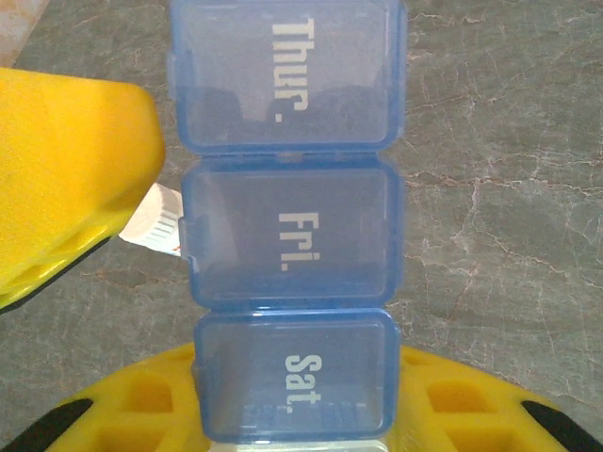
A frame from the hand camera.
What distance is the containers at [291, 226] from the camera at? Relative to the camera, the containers at [291, 226] sits at a depth of 2.6 inches.
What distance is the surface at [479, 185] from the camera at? Relative to the camera, the surface at [479, 185] sits at a depth of 9.5 inches.
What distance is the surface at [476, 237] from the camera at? Relative to the camera, the surface at [476, 237] sits at a depth of 9.2 inches.
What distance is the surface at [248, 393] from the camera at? Relative to the camera, the surface at [248, 393] sits at a depth of 2.7 inches.
